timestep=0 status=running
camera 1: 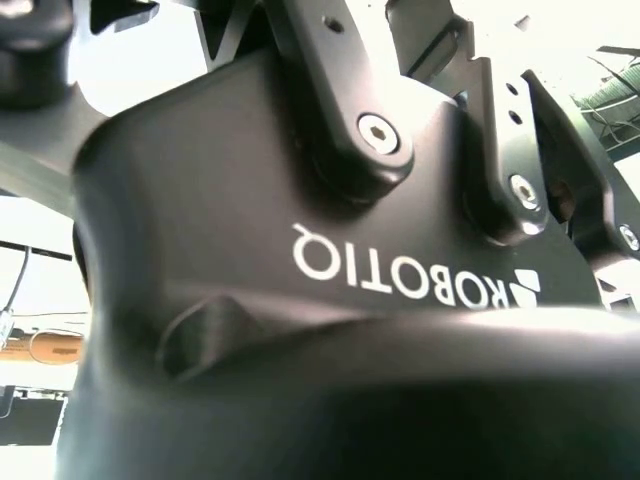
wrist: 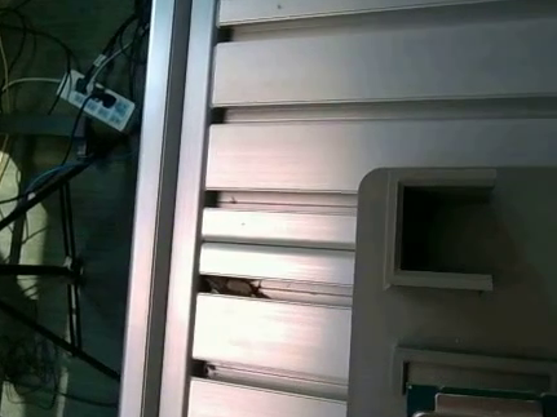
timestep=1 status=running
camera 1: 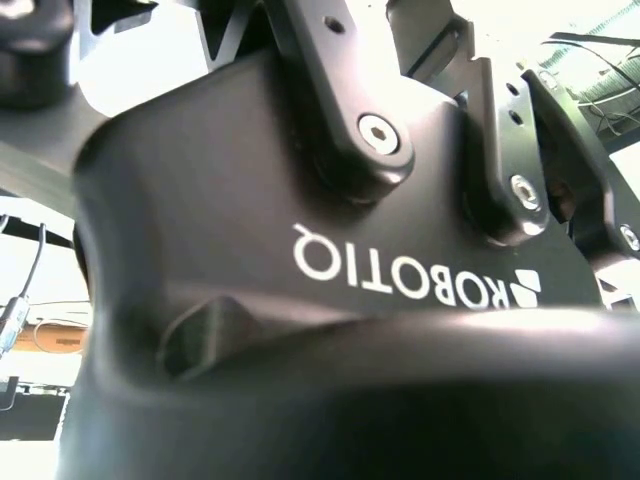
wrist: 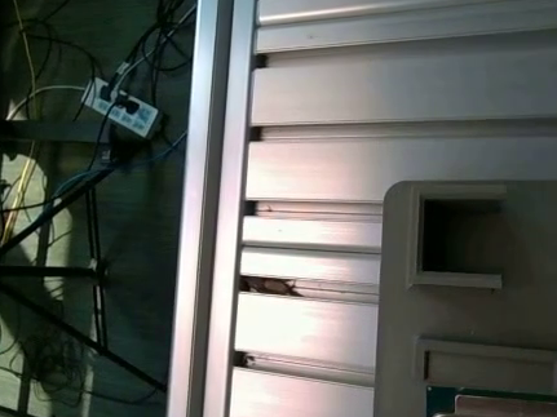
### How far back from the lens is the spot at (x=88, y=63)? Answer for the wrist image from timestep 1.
Roughly 123.6cm.

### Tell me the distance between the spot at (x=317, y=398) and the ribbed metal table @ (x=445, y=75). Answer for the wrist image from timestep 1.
My estimate is 17.6cm.

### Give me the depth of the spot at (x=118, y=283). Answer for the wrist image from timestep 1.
Close to 111.9cm.

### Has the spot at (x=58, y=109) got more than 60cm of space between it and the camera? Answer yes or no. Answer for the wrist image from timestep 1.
Yes

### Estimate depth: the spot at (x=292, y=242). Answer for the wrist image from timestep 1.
It's roughly 27.9cm from the lens.

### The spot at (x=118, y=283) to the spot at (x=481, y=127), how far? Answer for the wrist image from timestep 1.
I get 99.5cm.

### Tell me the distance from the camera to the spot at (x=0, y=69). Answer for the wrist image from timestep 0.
116.1cm or so.

